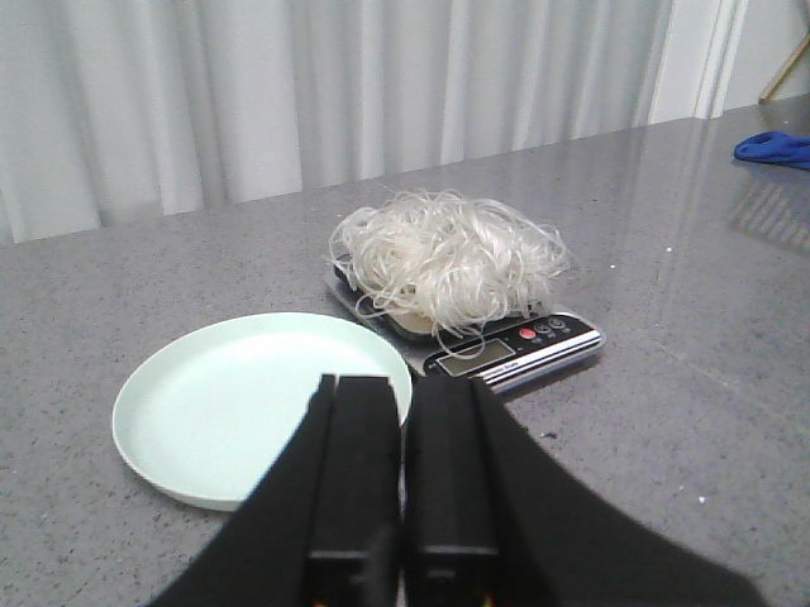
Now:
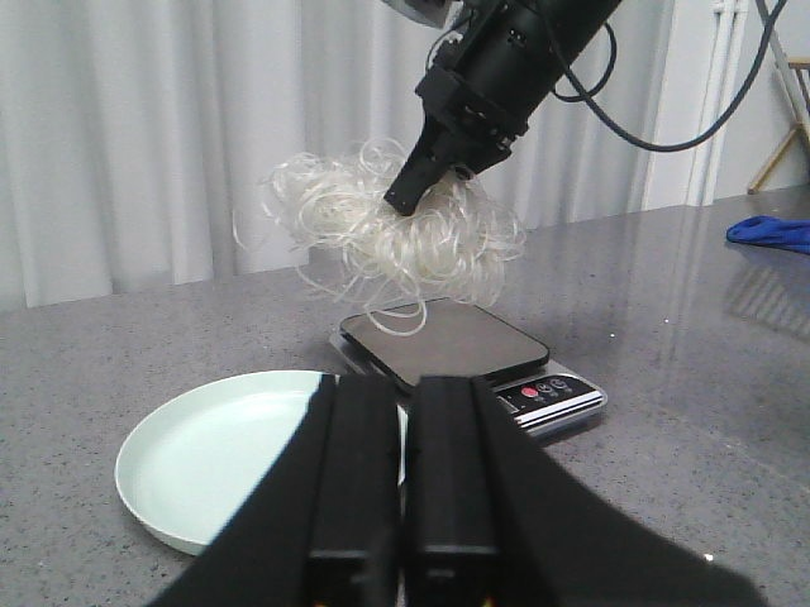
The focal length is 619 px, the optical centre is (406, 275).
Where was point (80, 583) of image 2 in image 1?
[84, 535]
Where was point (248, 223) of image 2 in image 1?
[237, 149]
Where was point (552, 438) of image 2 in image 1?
[548, 379]
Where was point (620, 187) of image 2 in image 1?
[626, 101]
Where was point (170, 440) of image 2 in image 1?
[166, 387]
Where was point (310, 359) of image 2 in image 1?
[306, 297]
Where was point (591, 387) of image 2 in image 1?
[589, 327]
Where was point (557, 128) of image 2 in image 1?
[561, 34]
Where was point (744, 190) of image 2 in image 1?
[756, 99]
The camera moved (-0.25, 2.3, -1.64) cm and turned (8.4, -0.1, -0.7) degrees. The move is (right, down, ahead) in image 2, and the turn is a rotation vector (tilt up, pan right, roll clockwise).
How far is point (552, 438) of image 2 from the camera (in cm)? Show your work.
Match in image 1: (548, 379)
Lens distortion: small
Corrected for the turn = (548, 379) rotated by (-8.4, 0.1, 0.7) degrees = (552, 477)
Parallax in y = 477 - 438 = 39 px
Pixels from centre = 477 - 275 = 202 px
Depth = (focal length × move down - pixels from centre × move ahead) / parallax = (619 × 2.3 - 202 × (-1.64)) / 39 = (1423.7 - (-331.28)) / 39 = 1754.98 / 39 = 45.0 cm
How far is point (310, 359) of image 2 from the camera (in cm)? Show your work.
Match in image 1: (306, 297)
Lens distortion: small
Corrected for the turn = (306, 297) rotated by (-8.4, 0.1, 0.7) degrees = (305, 388)
Parallax in y = 388 - 359 = 29 px
Pixels from centre = 388 - 275 = 113 px
Depth = (focal length × move down - pixels from centre × move ahead) / parallax = (619 × 2.3 - 113 × (-1.64)) / 29 = (1423.7 - (-185.32)) / 29 = 1609.02 / 29 = 55.5 cm
